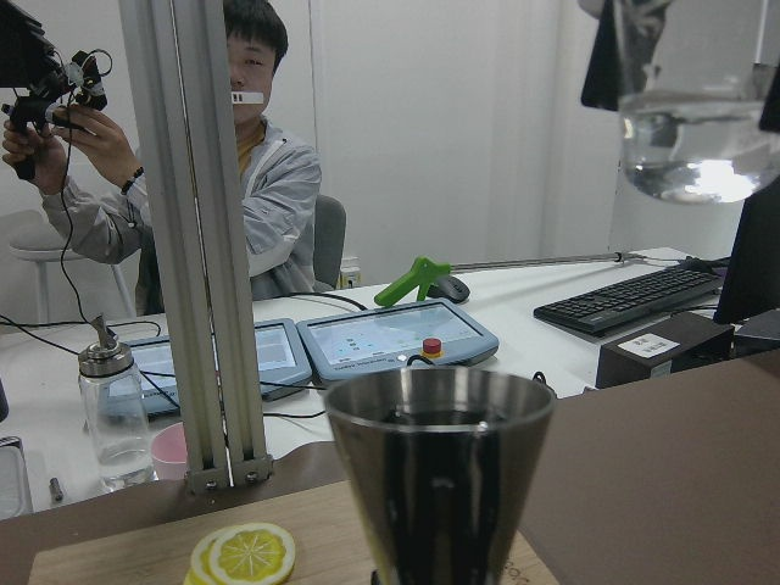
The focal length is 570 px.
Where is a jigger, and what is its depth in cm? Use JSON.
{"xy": [440, 444], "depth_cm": 9.5}
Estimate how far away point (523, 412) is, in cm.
12.3
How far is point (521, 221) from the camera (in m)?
2.582
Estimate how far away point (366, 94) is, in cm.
238.0
